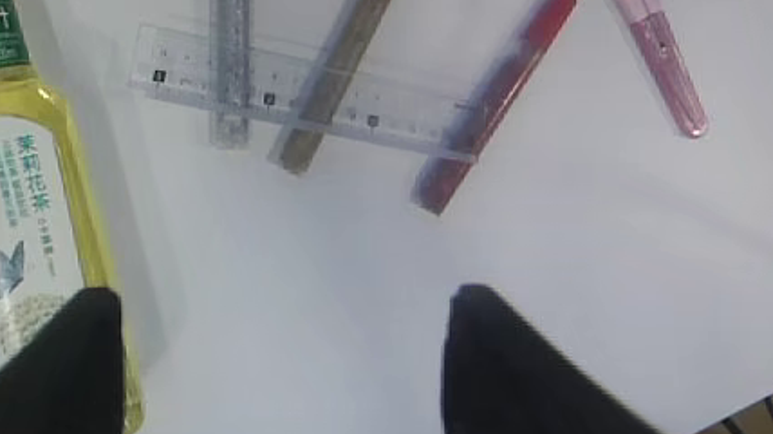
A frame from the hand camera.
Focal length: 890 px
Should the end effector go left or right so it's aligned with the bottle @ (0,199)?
left
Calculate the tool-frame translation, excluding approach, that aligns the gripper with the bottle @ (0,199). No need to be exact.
10 cm left; 7 cm down
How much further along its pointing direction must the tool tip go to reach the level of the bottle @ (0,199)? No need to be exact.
roughly 19 cm
